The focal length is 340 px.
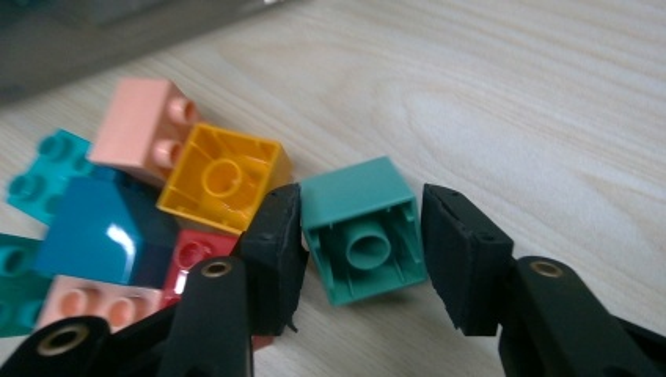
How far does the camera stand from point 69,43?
0.165 metres

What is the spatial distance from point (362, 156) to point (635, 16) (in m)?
0.124

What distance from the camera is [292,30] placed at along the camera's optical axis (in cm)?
15.4

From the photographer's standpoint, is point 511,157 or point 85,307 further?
point 511,157

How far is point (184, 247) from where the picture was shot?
104 millimetres

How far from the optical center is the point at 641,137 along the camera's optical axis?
12.1 centimetres

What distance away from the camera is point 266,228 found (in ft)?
0.239

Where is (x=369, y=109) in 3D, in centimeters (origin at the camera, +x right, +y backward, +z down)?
(1.5, -13.7, -3.2)

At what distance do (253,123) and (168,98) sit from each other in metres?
0.036

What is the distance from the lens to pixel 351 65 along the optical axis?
0.145 m

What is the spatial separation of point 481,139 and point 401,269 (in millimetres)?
65

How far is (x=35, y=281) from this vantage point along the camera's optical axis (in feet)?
0.378

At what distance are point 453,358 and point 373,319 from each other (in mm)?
27

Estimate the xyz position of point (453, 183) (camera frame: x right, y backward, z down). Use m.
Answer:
(0.044, -0.123, -0.002)

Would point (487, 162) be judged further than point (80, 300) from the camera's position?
Yes

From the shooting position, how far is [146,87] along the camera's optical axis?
0.371 ft

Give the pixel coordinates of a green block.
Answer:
[362, 231]

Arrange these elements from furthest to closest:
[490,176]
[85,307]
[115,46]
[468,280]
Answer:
[115,46]
[490,176]
[85,307]
[468,280]
